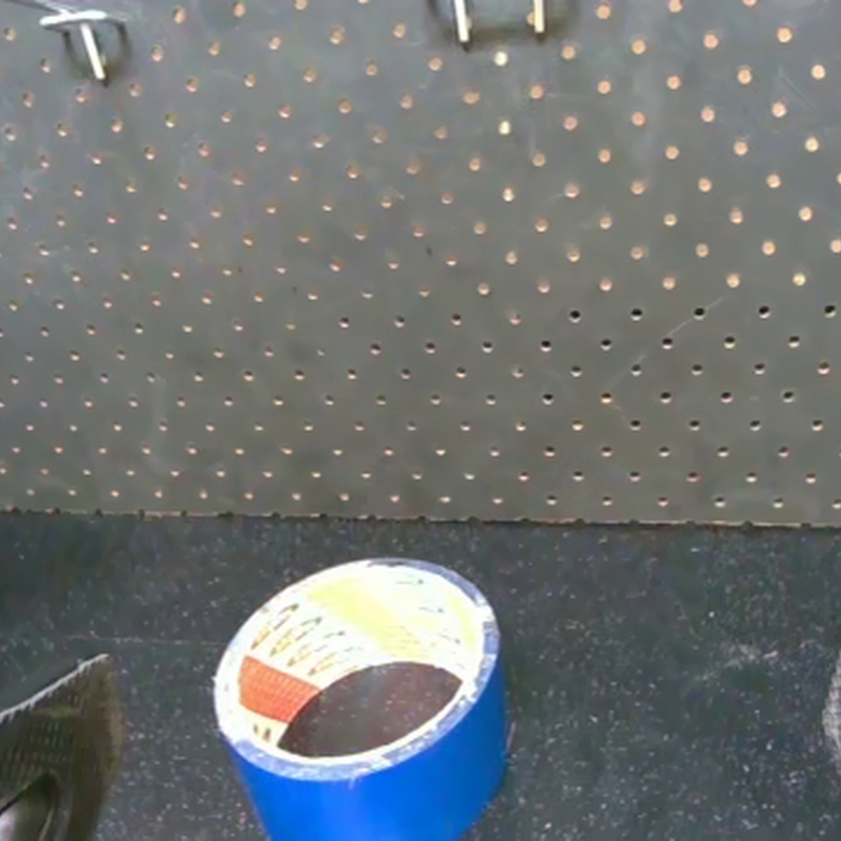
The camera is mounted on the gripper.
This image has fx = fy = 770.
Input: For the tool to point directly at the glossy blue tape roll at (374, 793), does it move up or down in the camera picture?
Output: down
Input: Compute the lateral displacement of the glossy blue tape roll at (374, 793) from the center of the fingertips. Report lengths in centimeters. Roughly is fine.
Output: left 3cm
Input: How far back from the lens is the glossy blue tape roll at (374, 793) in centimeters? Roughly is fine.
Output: 21cm
